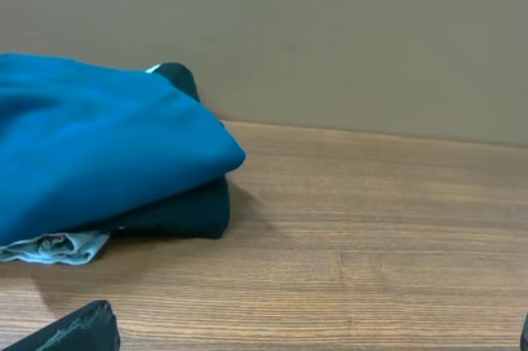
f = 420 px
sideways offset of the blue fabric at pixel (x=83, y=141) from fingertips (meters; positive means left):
0.172
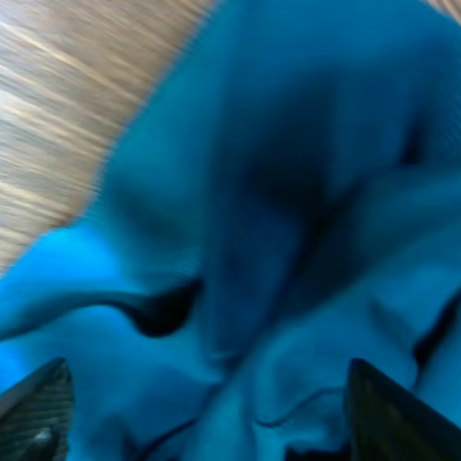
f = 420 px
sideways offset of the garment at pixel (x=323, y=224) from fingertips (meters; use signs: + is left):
-0.038
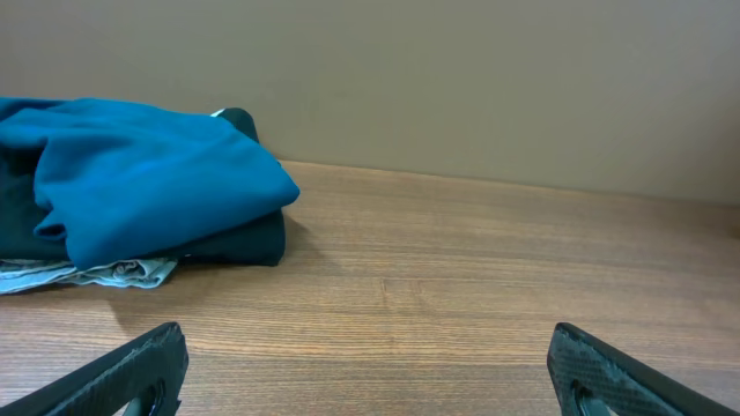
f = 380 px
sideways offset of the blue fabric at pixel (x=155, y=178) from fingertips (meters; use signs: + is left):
0.172
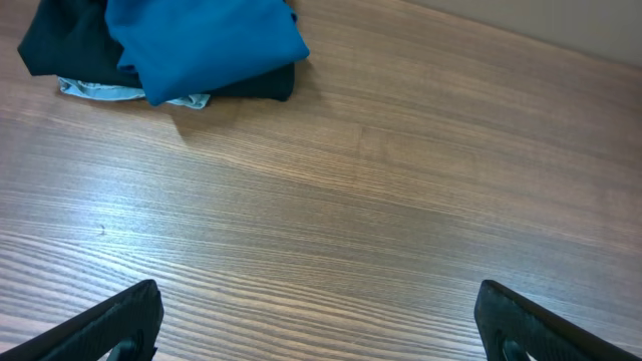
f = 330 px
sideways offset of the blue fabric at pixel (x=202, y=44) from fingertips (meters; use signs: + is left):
0.120
